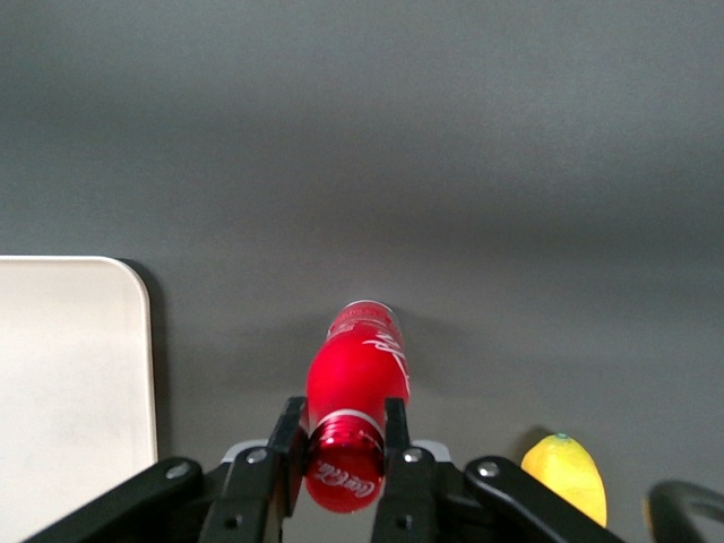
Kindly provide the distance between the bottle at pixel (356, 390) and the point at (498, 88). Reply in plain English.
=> Best guess: 23.9 cm.
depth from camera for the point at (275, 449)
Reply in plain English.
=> It's 11.7 cm away.
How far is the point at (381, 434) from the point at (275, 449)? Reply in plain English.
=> 4.1 cm or so.
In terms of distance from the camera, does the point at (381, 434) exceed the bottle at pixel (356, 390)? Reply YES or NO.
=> NO.
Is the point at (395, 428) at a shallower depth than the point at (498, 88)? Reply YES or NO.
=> YES.
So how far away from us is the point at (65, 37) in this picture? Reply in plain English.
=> It's 29.4 cm away.
